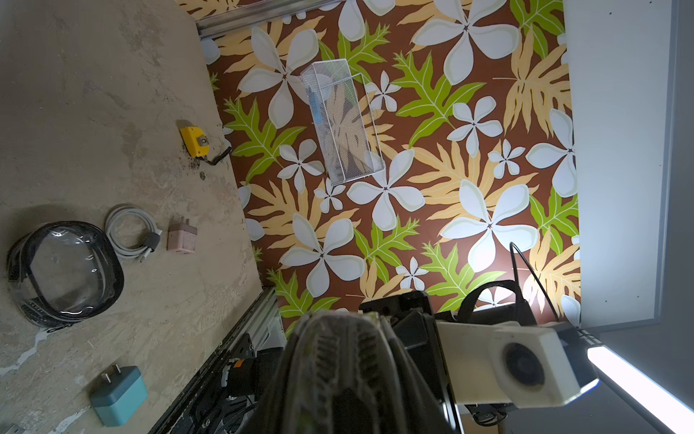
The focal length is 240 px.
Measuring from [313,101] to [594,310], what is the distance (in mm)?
1016

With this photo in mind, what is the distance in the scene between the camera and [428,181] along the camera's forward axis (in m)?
0.70

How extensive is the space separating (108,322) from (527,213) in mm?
921

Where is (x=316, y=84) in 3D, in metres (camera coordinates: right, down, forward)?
(-0.065, -0.278, 0.555)

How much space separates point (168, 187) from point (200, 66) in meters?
0.34

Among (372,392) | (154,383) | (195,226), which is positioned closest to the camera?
(372,392)

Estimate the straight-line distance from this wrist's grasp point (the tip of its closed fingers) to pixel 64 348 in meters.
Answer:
0.36

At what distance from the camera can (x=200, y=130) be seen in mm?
525

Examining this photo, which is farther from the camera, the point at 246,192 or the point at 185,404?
the point at 246,192

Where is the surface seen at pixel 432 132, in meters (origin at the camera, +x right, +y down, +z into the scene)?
(0.245, -0.215, 0.682)

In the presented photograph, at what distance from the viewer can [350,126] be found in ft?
2.29

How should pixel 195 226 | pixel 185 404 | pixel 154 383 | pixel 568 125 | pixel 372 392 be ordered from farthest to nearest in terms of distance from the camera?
pixel 568 125
pixel 195 226
pixel 185 404
pixel 154 383
pixel 372 392

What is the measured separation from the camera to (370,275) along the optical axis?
30.01 inches

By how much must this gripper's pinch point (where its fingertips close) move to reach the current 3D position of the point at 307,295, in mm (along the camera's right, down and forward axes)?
(-124, 197, 699)

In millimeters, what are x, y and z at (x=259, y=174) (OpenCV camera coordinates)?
(-262, -114, 748)

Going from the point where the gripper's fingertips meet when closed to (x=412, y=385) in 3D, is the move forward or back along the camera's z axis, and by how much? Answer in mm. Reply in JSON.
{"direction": "back", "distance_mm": 33}

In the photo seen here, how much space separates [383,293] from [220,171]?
0.57 m

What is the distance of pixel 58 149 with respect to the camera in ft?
0.95

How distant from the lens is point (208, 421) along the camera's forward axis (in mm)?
434

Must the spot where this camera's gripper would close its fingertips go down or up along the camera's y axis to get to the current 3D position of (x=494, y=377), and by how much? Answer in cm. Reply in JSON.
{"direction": "down", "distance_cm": 4.5}

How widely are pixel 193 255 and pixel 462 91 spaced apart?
75.3cm

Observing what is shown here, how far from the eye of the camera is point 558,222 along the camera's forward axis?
0.69 m

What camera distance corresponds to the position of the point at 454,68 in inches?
25.83

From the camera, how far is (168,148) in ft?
1.51

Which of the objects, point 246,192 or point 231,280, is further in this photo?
point 246,192

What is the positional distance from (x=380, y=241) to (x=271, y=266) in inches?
14.18

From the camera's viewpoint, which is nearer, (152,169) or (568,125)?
(152,169)
